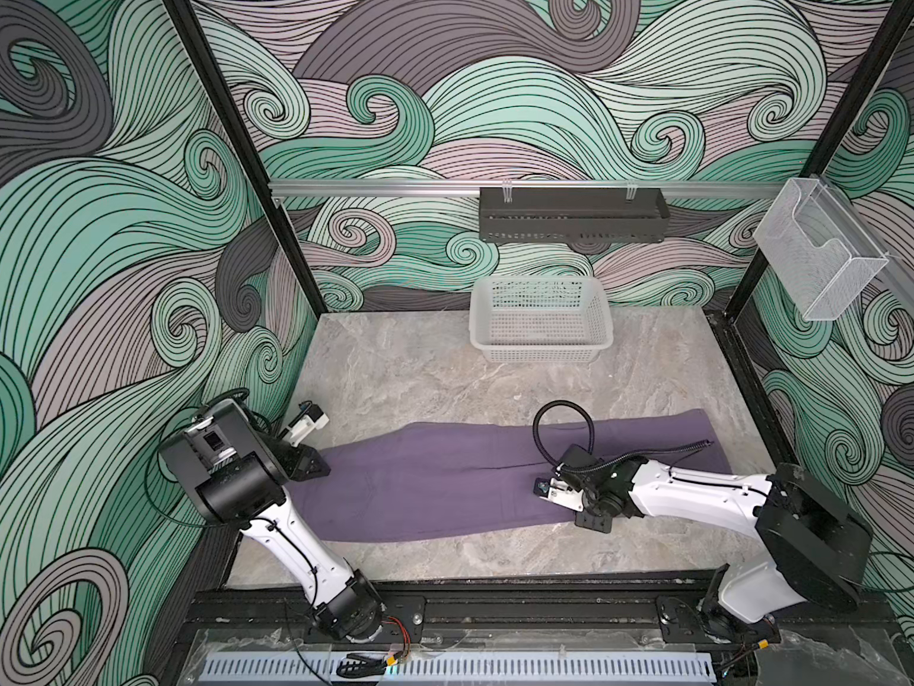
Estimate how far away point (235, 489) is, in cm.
51.9
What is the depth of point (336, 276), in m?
1.190
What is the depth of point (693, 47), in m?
0.784
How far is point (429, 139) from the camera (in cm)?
90.4
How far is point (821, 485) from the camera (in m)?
0.469
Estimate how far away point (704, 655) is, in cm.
72.2
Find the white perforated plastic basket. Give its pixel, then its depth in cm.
(511, 318), 121.9 cm
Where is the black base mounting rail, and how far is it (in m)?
(219, 620), 0.759 m
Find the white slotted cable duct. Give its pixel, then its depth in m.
(634, 672), 0.704 m
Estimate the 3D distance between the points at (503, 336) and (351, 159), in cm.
55.3
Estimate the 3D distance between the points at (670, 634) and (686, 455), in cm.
39.2
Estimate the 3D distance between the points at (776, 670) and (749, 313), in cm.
83.3
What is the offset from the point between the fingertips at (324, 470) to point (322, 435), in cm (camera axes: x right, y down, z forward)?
-3.3, -6.3, 6.5
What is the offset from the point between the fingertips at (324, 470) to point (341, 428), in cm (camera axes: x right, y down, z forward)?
0.5, -7.6, 8.2
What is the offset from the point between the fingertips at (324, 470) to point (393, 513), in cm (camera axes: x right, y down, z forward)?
16.0, 7.0, -5.2
